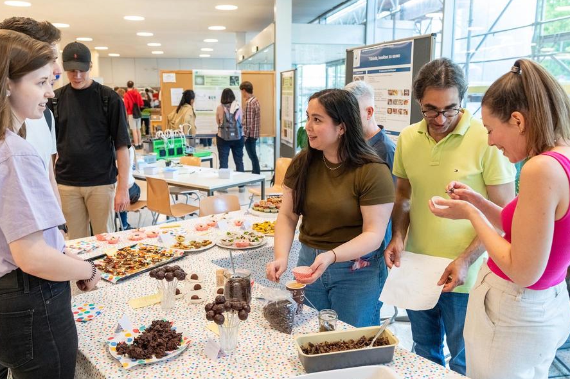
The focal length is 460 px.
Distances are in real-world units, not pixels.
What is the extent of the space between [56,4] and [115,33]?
12.2 ft

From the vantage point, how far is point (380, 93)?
3683 mm

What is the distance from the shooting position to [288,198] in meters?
1.87

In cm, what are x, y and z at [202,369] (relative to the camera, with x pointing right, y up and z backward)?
(-23, -51, -131)

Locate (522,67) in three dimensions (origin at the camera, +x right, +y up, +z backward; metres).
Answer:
(0.61, 0.31, -1.19)

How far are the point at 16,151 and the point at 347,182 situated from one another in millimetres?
1086

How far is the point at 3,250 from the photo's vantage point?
116 centimetres

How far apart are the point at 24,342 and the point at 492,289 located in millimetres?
1261

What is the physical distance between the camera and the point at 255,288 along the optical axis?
1839mm

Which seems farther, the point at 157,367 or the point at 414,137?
the point at 414,137

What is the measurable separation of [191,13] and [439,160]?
7188mm

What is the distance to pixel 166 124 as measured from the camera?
26.4 feet

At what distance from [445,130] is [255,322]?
39.6 inches

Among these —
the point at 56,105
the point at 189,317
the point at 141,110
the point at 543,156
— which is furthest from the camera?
the point at 141,110

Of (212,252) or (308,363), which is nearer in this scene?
(308,363)

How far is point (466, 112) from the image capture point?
5.81 feet

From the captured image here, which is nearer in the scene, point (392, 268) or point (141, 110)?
point (392, 268)

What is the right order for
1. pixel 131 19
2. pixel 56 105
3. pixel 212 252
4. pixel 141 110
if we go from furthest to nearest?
pixel 141 110
pixel 131 19
pixel 56 105
pixel 212 252

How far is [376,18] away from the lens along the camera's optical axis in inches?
254

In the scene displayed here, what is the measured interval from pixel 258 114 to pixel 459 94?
5.66m

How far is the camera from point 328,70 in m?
6.94

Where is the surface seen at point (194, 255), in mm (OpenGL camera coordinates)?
(-438, -321, -2234)

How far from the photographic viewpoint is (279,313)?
1510mm
